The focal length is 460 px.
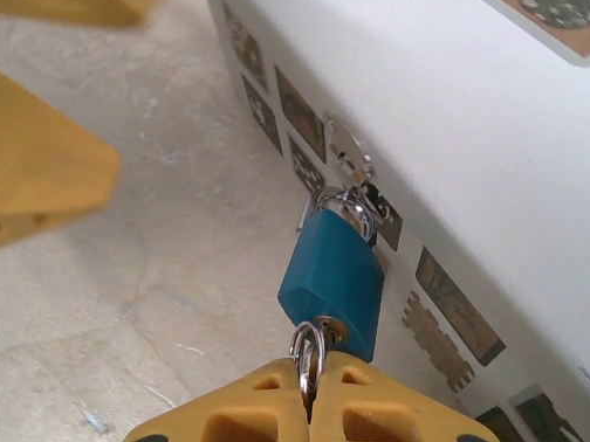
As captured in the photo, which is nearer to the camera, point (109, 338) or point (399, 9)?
point (399, 9)

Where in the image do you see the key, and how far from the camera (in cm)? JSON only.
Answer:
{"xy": [309, 353], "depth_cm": 8.4}

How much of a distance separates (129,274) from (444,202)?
13.3 centimetres

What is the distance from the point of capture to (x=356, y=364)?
8.7 cm

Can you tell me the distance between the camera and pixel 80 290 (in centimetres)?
18.0

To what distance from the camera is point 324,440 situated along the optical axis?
6.3 centimetres

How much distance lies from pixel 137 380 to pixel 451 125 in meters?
0.13

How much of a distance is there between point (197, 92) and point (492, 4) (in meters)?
0.15

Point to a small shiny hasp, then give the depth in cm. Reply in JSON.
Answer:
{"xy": [348, 154], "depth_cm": 12.1}

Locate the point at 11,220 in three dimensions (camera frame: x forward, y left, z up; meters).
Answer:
(0.101, 0.061, 0.000)

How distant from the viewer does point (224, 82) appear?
0.23 meters

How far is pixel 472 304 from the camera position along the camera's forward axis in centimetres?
9.5

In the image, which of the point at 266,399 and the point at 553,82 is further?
the point at 553,82

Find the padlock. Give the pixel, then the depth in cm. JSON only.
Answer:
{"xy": [336, 277], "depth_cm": 9.2}

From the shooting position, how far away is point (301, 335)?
87 mm

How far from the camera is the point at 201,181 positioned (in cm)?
20.0

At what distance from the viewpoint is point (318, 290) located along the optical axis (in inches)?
3.45

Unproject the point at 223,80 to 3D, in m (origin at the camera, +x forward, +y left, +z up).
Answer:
(0.230, 0.036, 0.070)

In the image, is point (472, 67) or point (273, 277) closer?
point (472, 67)

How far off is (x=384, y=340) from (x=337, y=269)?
7.4 centimetres
